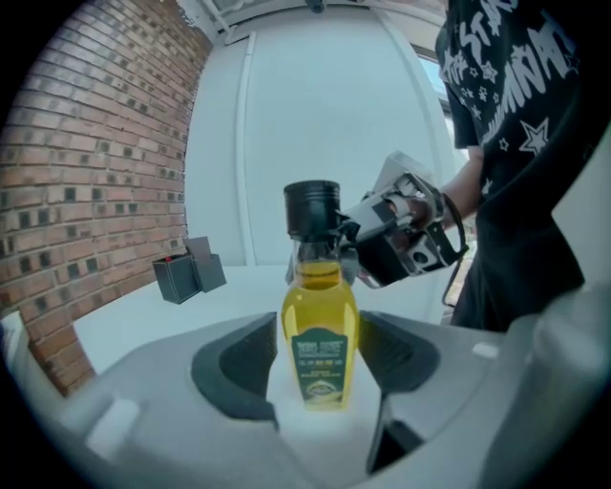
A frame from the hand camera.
What depth would a depth sensor at the camera report for the bottle? If something is missing from the image, reply "None".

About 68 millimeters.

How far are pixel column 328, row 238 and pixel column 385, row 321 from each other?

About 56 millimeters.

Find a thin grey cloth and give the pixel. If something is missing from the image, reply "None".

None

For the log: distance between pixel column 227, row 127 and pixel column 300, row 136?

About 384 millimeters.

